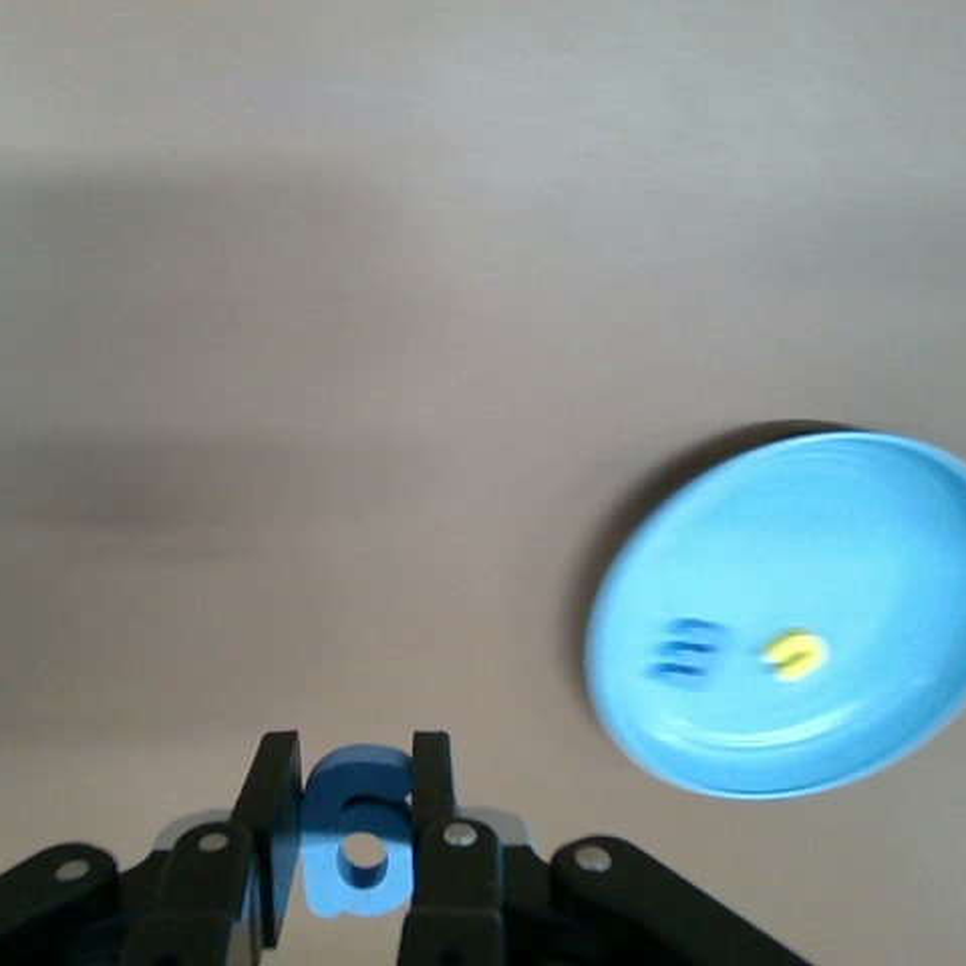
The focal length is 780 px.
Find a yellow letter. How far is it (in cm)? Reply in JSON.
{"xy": [795, 653], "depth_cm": 37.7}
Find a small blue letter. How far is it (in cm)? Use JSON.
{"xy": [357, 822], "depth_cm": 14.4}
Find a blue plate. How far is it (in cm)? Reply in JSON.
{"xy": [886, 506], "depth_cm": 35.0}
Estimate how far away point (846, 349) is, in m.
0.33
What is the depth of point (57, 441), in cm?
32.5
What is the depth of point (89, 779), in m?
0.39
